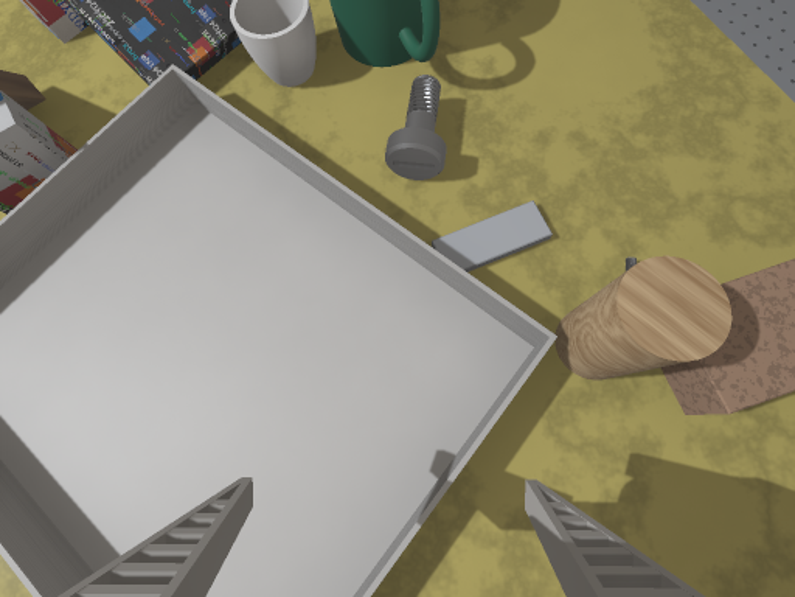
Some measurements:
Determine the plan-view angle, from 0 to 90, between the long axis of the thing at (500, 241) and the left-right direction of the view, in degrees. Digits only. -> 22
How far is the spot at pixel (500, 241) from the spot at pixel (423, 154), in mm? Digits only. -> 71
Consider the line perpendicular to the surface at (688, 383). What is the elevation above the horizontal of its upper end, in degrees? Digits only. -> 0
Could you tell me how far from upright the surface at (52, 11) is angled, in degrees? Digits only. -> 0
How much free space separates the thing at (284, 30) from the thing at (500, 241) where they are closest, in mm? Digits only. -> 156
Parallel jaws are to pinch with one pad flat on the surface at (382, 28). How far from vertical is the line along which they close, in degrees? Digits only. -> 87
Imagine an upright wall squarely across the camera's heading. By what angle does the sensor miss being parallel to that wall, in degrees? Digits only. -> 73
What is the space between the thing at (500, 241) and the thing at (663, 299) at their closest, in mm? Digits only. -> 46
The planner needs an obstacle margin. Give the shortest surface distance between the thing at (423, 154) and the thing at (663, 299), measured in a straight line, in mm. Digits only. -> 116
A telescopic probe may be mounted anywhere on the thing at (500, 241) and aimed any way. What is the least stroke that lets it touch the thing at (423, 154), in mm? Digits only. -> 40
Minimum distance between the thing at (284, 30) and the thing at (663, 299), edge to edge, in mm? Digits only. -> 239
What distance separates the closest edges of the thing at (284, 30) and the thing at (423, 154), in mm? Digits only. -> 75
